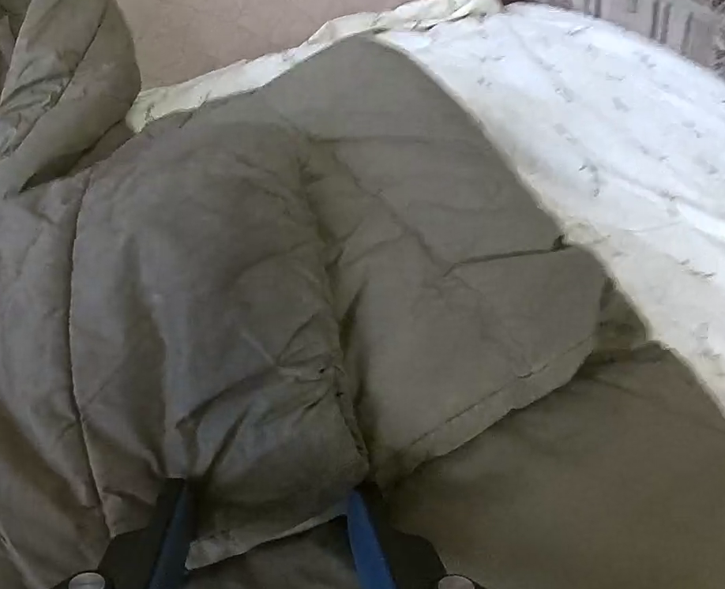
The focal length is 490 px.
> Guess how far the surface at (580, 545) is from the lens. In millimeters, please.
98 millimeters
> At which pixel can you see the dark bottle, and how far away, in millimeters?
I can't spot any dark bottle.
> Depth estimate for the surface at (587, 576), please. In millimeters, please.
92 millimeters
